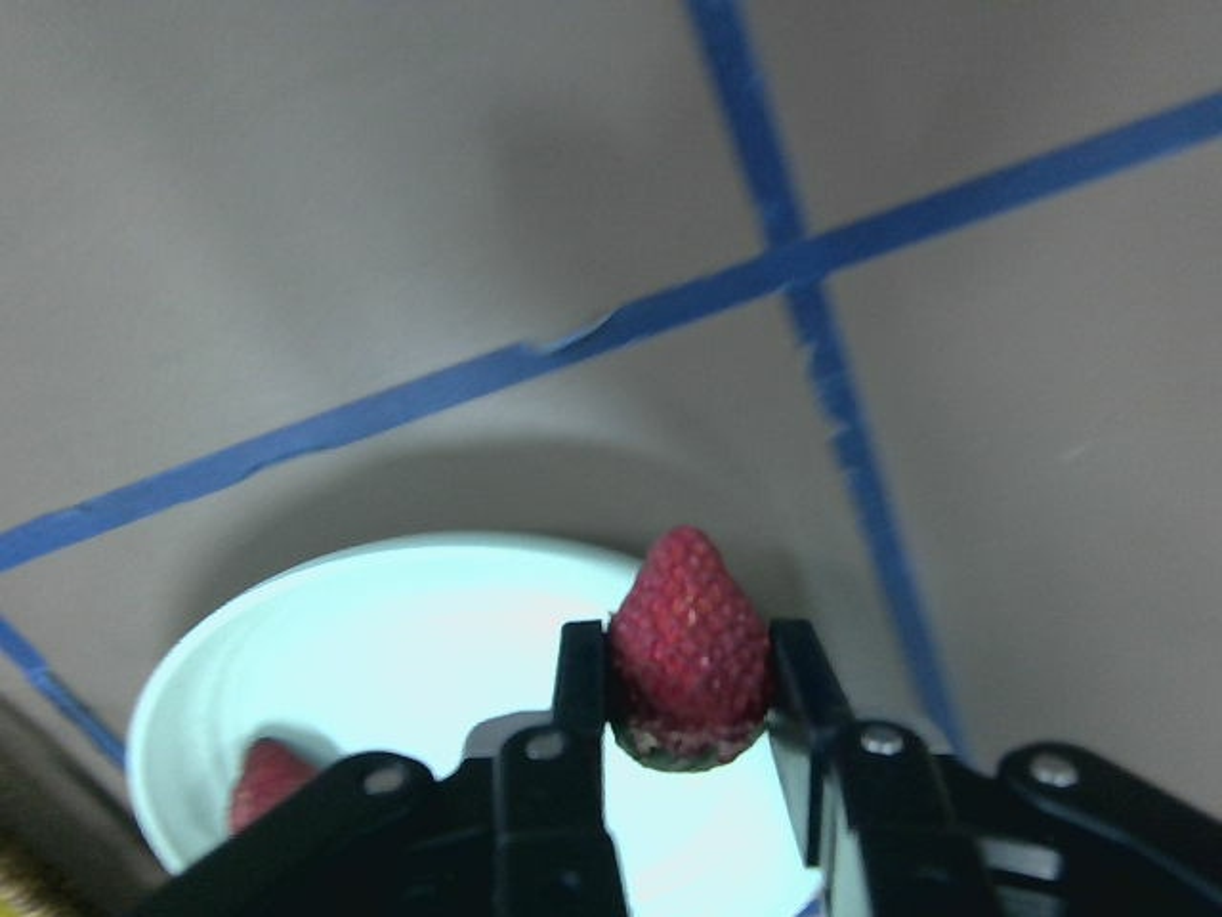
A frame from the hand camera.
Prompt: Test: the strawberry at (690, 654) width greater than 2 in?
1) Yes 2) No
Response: 2) No

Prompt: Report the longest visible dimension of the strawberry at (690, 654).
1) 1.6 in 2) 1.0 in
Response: 1) 1.6 in

